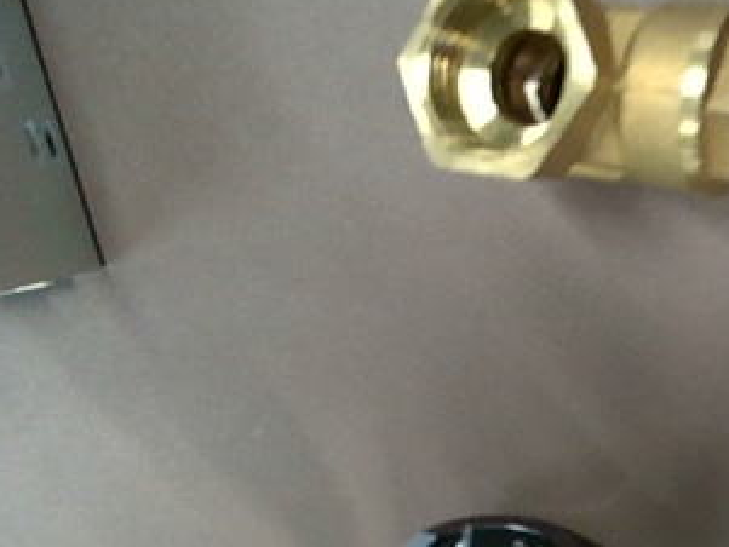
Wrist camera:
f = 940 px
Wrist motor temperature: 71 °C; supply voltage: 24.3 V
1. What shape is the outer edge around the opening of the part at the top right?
It is hexagonal, like a nut.
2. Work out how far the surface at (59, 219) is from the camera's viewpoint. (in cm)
around 19.0 centimeters
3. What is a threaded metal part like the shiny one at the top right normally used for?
It is normally used to connect pipes or control the flow through them.
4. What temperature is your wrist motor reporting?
71 °C
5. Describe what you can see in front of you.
I see a plain greyish-brown surface with a brass fitting at the top right and part of a flat grey metal object at the left edge. The top of a dark, glossy, rounded object just shows at the bottom edge.
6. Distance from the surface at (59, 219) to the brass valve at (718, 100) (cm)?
around 13.0 centimeters
